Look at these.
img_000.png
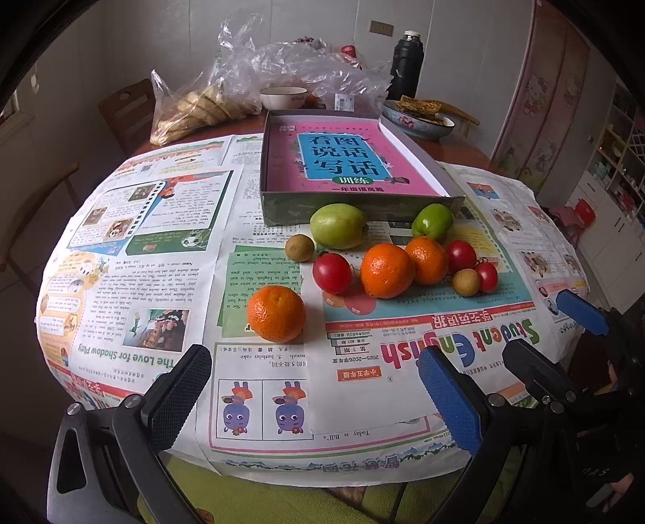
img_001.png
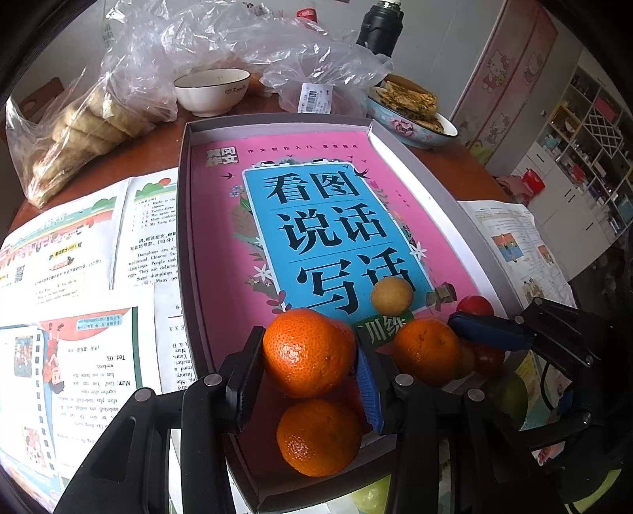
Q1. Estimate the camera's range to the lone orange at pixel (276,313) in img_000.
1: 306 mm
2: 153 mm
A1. 2

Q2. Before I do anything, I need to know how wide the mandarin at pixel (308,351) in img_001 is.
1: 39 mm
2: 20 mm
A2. 1

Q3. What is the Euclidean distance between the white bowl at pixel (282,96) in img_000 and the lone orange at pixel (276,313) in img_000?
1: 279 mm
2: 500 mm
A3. 2

